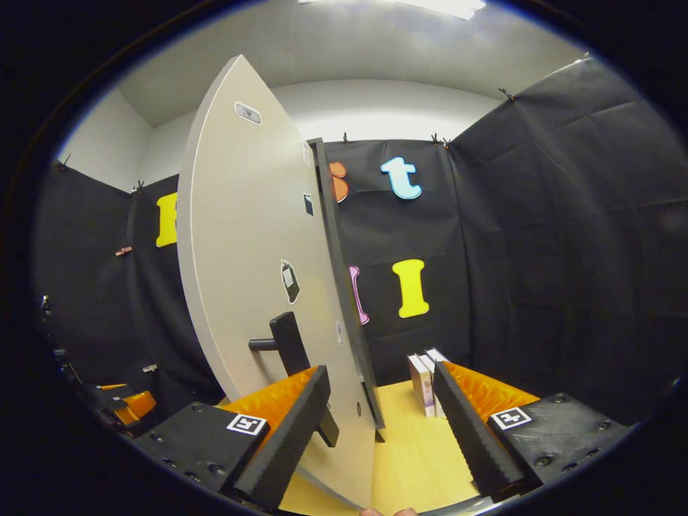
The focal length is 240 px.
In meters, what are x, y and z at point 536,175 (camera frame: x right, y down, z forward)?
(0.634, -0.330, 0.523)

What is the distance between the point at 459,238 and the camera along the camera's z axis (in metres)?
1.007

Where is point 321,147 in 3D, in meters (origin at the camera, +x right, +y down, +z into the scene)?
(-0.060, -0.292, 0.479)

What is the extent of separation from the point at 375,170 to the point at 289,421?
43.95 inches

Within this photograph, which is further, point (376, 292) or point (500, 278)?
point (376, 292)

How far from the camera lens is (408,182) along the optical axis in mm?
1021

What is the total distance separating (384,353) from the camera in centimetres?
99.3

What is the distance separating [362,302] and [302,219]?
2.435 ft

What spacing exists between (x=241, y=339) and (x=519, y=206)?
90.4cm

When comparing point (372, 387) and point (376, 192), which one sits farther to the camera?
point (376, 192)

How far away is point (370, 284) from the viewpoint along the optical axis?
3.295 ft

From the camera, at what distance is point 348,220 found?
100.8 cm

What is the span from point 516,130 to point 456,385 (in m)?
0.950

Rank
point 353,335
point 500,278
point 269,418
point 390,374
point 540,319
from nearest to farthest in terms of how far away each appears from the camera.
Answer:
point 269,418 → point 353,335 → point 540,319 → point 500,278 → point 390,374

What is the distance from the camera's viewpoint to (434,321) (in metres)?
0.999

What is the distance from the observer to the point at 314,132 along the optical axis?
1088 millimetres

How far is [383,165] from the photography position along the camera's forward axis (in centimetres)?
102.6

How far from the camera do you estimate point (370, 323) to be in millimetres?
999

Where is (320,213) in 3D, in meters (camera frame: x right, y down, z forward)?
(-0.048, -0.100, 0.453)

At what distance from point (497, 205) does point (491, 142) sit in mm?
311

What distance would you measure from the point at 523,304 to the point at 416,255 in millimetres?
536

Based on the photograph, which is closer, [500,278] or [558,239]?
[558,239]

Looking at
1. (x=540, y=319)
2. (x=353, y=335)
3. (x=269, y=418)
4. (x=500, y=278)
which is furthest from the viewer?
(x=500, y=278)
